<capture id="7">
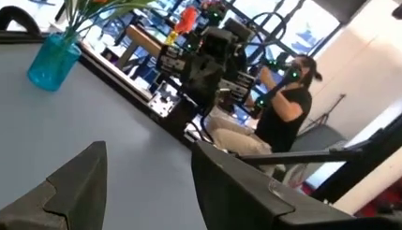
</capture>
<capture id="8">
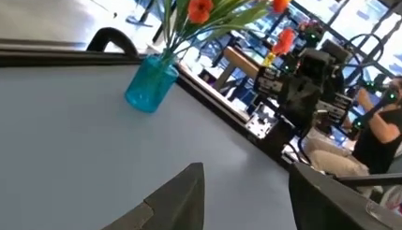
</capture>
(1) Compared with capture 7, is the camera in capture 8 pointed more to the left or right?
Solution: Left.
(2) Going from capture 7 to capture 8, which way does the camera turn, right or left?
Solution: Left.
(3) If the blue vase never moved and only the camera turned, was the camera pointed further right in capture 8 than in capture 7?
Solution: No.
